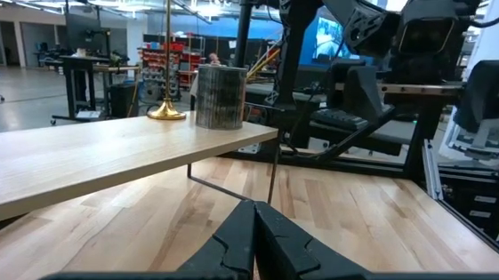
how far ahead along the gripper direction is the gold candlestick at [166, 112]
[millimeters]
Roughly 346 millimeters ahead of the tips.

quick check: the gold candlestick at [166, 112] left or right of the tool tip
From what I can see, left.

